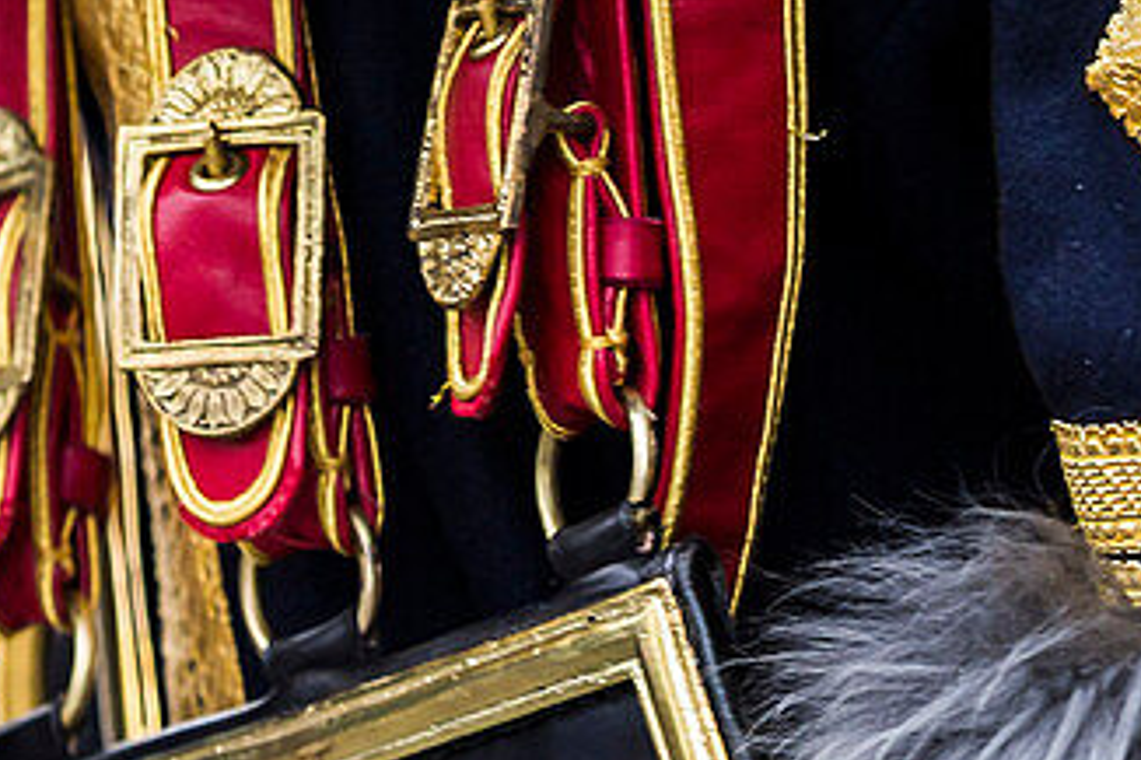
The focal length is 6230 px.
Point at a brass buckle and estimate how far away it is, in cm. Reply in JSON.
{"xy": [299, 313], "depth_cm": 98.2}
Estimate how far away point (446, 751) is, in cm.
97.5
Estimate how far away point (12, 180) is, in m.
1.037
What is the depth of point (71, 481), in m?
1.056
